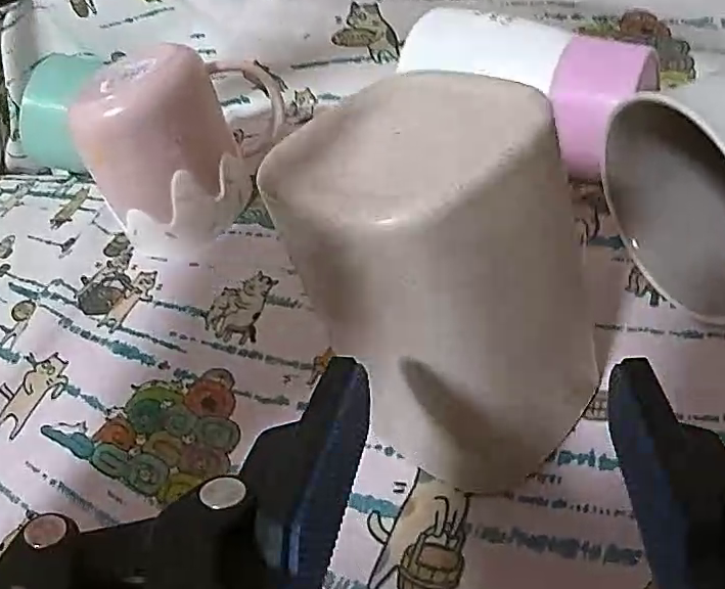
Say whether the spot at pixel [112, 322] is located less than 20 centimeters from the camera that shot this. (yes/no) no
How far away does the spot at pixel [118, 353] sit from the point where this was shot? The spot at pixel [118, 353] lies at roughly 28.8 centimeters from the camera.
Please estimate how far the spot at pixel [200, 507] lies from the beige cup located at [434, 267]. Straight-line distance, the spot at pixel [200, 507] to the beige cup located at [434, 267]: 7.1 centimeters.
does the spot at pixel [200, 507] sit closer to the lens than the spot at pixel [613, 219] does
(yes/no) yes
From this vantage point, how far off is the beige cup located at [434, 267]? The camera sees the beige cup located at [434, 267] at a depth of 13.1 centimeters.
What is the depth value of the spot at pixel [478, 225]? The depth of the spot at pixel [478, 225] is 12.8 centimeters.
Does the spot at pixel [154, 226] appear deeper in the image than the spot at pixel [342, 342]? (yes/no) yes
